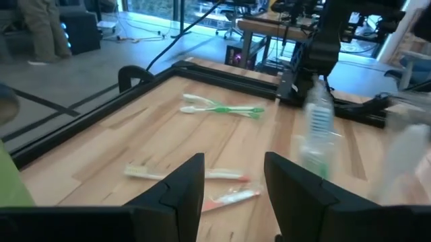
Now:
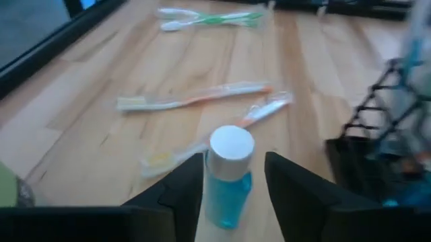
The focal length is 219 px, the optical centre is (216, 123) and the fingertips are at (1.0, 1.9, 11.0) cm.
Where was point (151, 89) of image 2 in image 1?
[155, 160]
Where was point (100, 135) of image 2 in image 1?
[105, 191]
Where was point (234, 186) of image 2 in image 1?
out of view
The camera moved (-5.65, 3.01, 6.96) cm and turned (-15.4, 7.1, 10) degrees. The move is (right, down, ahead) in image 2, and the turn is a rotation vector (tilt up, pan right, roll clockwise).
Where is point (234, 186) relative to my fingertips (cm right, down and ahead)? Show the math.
Match in image 1: out of view, so can't triangulate
Estimated depth ≈ 11.5 cm
Right of the camera = (x − centre x) × depth ÷ focal length = (234 − 216) × 11.5 ÷ 219 = 0.9 cm
Down from the camera = (y − centre y) × depth ÷ focal length = (186 − 123) × 11.5 ÷ 219 = 3.3 cm
Offset = (right, down, depth) − fingertips = (0.9, 3.3, 11.5) − (1.0, 1.9, 11.0) = (-0.1, 1.4, 0.5) cm
Between the fingers? maybe
